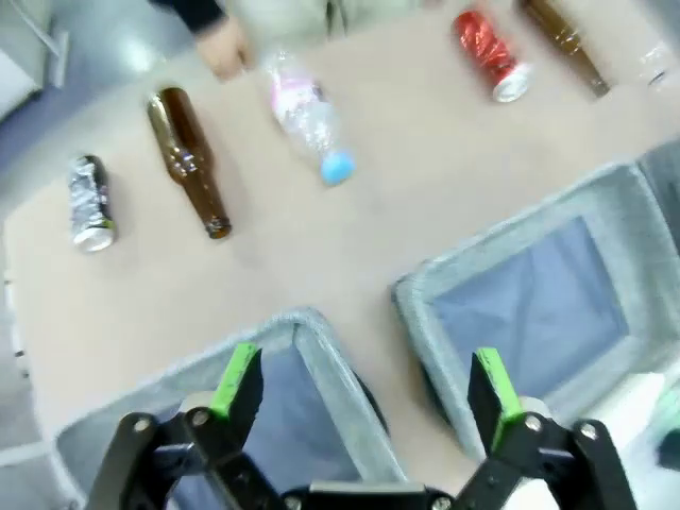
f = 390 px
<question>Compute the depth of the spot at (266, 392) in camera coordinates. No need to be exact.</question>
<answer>about 37 cm</answer>
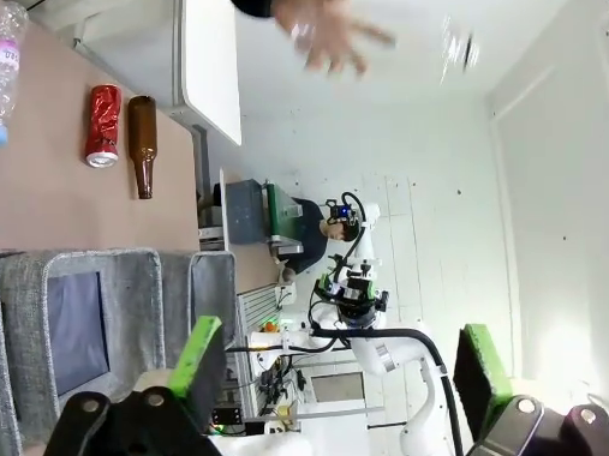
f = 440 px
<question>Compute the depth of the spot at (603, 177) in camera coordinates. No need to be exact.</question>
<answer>about 193 cm</answer>
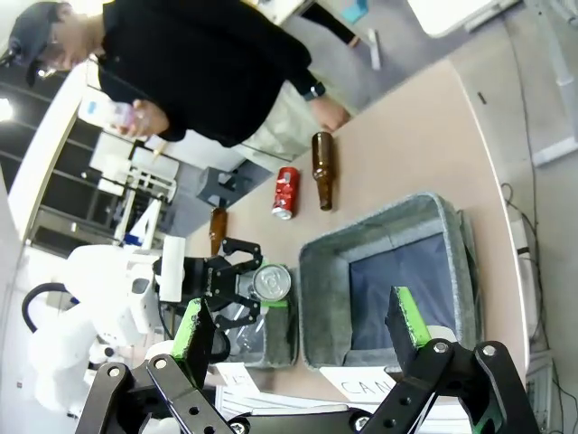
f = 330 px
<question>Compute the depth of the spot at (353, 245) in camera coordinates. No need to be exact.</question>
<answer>about 57 cm</answer>
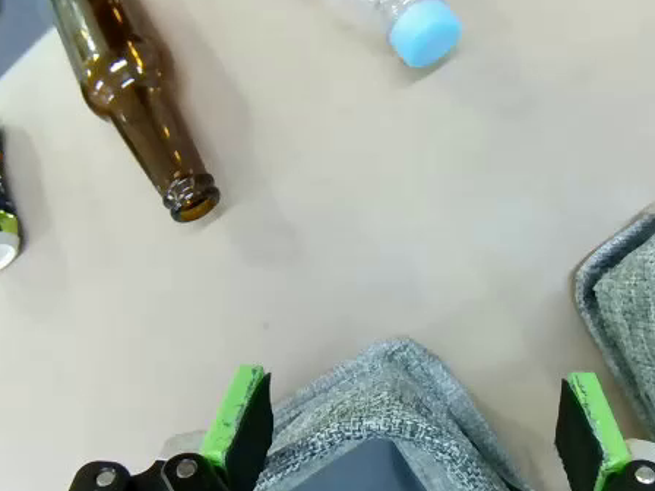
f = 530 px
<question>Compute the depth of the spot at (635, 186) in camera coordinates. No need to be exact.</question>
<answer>about 22 cm</answer>
